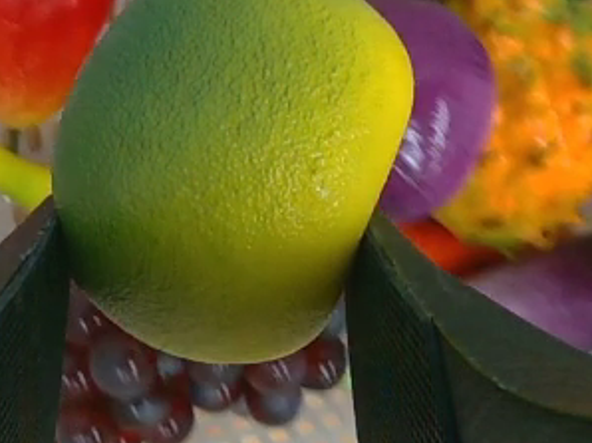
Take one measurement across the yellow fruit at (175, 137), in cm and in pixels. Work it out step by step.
True size ~ 5.2 cm
Opposite edges: (70, 95), (370, 215)
Apparent size = sqrt((370 - 70)**2 + (215 - 95)**2) = 323 px
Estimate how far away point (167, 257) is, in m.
0.115
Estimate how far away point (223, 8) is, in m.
0.123
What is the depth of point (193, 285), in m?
0.116
